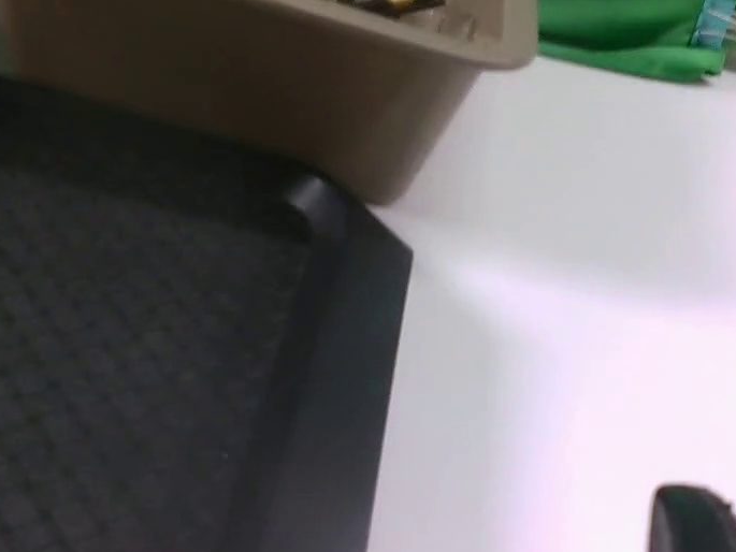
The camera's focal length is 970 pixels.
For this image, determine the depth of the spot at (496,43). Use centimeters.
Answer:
Roughly 37.8 cm
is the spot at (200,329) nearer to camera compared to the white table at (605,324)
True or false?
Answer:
True
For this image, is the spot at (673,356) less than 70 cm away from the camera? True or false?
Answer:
True
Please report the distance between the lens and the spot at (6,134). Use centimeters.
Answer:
Roughly 40.3 cm
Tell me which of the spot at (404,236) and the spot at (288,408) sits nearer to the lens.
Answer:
The spot at (288,408)
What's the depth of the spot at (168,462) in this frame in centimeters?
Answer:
Roughly 29.2 cm
